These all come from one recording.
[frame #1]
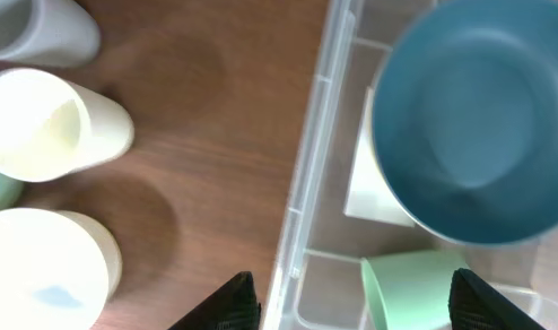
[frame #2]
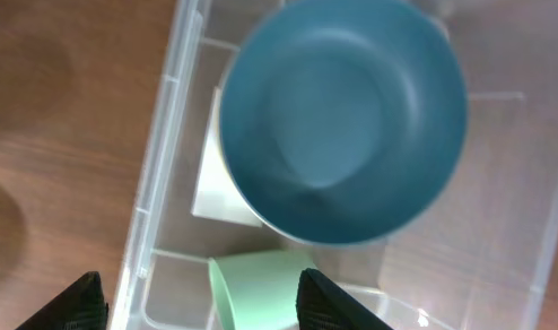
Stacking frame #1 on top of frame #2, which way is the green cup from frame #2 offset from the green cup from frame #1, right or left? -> Left.
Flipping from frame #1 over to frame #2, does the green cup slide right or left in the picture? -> Left.
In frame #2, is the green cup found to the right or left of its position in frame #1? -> Left.
